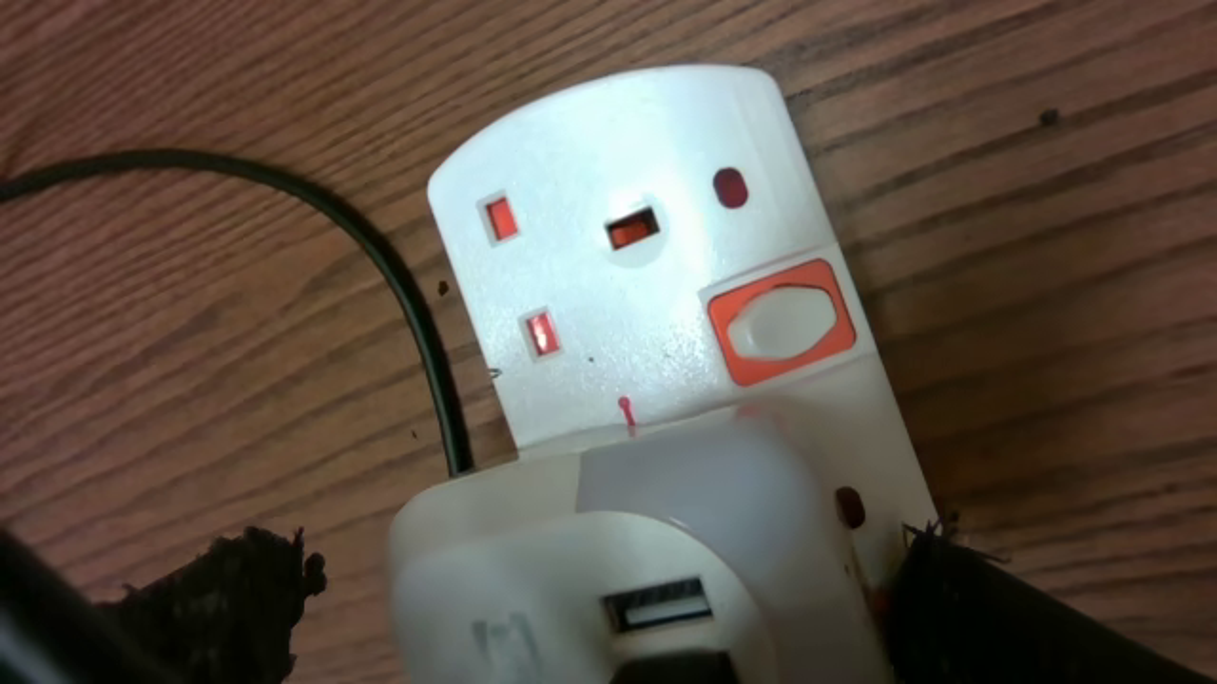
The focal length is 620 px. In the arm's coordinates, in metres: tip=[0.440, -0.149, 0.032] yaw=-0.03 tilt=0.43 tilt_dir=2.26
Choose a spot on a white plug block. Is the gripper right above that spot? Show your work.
White plug block: pixel (628, 551)
Spot straight below the gripper: (601, 565)
Gap right in the image ≈ 0.009 m
Gap up in the image ≈ 0.011 m
Image right, in the arm's axes = (cos(yaw), sin(yaw)) = (cos(-0.03), sin(-0.03)) = (1.000, -0.030)
Image up, in the arm's axes = (-sin(yaw), cos(yaw)) = (0.030, 1.000)
Move = gap right × image right + gap up × image up = 0.009 × (1.000, -0.030) + 0.011 × (0.030, 1.000) = (0.009, 0.011) m
Target = tip + move = (0.440, -0.149) + (0.009, 0.011) = (0.449, -0.138) m
Length of the move = √(0.009² + 0.011²) = 0.014 m
Lined up (within 0.02 m)? 0.014 < 0.02, so yes
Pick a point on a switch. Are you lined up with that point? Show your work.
Switch: pixel (778, 325)
Spot straight below the gripper: (601, 565)
Gap right in the image ≈ 0.024 m
Gap up in the image ≈ 0.036 m
Image right, in the arm's axes = (cos(yaw), sin(yaw)) = (cos(-0.03), sin(-0.03)) = (1.000, -0.030)
Image up, in the arm's axes = (-sin(yaw), cos(yaw)) = (0.030, 1.000)
Move = gap right × image right + gap up × image up = 0.024 × (1.000, -0.030) + 0.036 × (0.030, 1.000) = (0.025, 0.035) m
Target = tip + move = (0.440, -0.149) + (0.025, 0.035) = (0.465, -0.114) m
Length of the move = √(0.025² + 0.035²) = 0.043 m
Lined up (within 0.02 m)? 0.043 ≥ 0.02, so no
